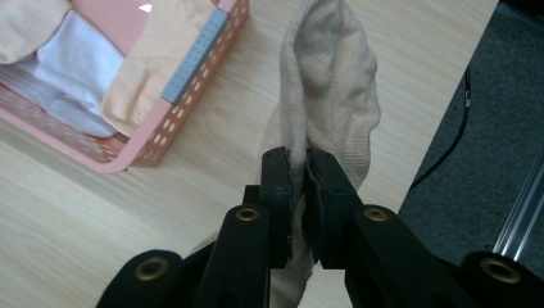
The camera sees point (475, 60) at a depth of 99.1 cm.
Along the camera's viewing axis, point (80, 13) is 28.9 cm out.
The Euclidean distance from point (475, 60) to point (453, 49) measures 90.5 cm.
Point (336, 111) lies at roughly 13.3 cm from the camera.
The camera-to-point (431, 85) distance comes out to 29.0 cm.
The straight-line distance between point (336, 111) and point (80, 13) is 30.5 cm.
